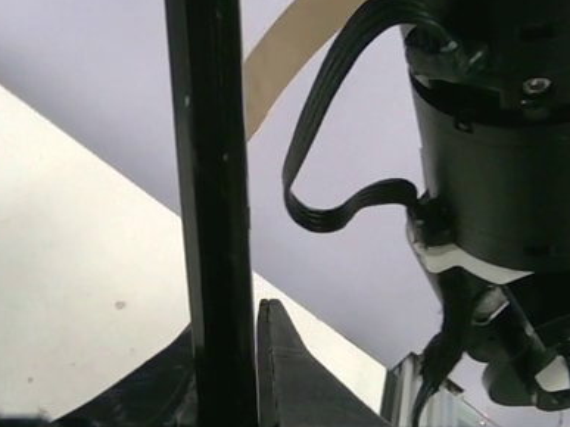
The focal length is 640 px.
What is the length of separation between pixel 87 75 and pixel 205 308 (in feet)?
2.58

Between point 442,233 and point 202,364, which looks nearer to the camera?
point 202,364

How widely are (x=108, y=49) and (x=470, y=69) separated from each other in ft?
2.39

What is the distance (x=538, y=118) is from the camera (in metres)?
0.12

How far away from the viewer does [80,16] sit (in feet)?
2.53

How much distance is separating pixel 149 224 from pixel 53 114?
0.726ft

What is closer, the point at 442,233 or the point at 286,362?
the point at 286,362

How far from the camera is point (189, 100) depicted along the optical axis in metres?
0.07

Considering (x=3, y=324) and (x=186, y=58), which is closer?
(x=186, y=58)

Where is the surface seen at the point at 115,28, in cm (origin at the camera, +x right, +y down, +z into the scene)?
(-20.4, -22.2, 76.9)

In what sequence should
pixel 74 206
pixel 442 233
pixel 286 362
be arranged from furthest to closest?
pixel 74 206, pixel 442 233, pixel 286 362

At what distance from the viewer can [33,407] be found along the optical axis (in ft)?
1.67

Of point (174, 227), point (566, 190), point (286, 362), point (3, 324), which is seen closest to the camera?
point (286, 362)

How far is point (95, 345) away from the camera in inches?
23.02

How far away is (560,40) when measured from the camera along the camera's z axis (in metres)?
0.11

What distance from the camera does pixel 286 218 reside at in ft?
2.70

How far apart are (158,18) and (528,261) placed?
2.220 feet

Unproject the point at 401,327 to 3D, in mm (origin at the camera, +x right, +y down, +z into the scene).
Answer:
(156, 154, 859)

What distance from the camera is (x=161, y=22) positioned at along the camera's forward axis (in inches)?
29.61

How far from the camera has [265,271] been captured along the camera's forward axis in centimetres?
86.3

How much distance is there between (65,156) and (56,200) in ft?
0.27

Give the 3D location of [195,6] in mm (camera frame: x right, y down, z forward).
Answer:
(-9, -21, 66)

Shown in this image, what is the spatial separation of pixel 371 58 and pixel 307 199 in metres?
0.19
